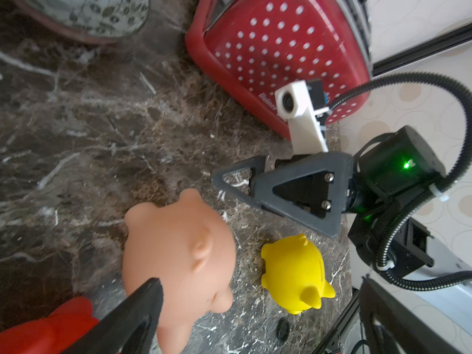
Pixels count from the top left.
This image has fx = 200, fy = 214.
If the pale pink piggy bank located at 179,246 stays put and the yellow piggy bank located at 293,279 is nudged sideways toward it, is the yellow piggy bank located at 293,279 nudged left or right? left
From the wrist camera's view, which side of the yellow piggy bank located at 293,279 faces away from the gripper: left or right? right
